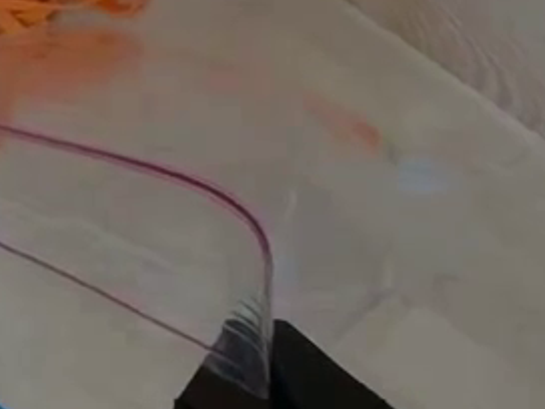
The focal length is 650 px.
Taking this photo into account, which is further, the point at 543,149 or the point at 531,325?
the point at 531,325

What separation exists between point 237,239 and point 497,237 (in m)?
0.110

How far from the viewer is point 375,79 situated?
0.260 m

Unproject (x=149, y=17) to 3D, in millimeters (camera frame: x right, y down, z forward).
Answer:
(-49, -73, 254)

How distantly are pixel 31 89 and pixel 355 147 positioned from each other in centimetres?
13.7

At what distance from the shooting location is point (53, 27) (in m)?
0.256

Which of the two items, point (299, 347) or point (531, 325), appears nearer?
point (299, 347)

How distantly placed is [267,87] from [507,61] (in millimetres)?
91

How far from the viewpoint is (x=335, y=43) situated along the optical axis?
255 mm

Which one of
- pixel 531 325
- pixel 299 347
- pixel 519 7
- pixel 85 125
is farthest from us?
pixel 531 325

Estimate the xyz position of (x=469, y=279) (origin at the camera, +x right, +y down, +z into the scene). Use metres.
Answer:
(0.085, 0.033, 0.289)

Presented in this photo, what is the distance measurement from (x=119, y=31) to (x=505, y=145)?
160 millimetres

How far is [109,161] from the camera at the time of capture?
0.906 feet

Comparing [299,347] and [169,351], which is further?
[169,351]

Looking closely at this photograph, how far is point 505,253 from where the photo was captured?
284 millimetres

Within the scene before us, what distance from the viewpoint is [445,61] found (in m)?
0.256

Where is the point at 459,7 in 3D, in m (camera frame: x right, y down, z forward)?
(0.068, -0.072, 0.249)

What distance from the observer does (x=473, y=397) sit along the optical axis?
12.27 inches

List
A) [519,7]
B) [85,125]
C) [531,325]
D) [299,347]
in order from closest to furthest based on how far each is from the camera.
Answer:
1. [299,347]
2. [519,7]
3. [85,125]
4. [531,325]

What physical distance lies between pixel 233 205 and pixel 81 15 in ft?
0.326

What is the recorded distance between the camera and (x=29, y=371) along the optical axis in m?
0.319

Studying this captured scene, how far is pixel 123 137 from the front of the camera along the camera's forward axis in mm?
272

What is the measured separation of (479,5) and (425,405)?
0.597ft
